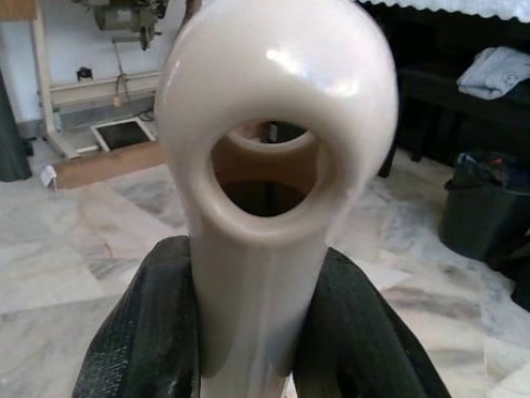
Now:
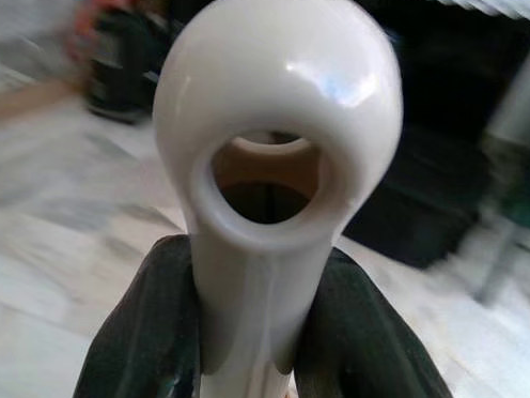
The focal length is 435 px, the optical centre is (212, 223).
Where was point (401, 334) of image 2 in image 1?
on the gripper
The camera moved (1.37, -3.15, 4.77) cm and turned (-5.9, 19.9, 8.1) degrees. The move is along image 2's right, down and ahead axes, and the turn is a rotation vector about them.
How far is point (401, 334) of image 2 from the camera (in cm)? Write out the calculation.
Same point in image 1: it moves with the camera, so can't triangulate
Depth by eye ≈ 6.6 cm
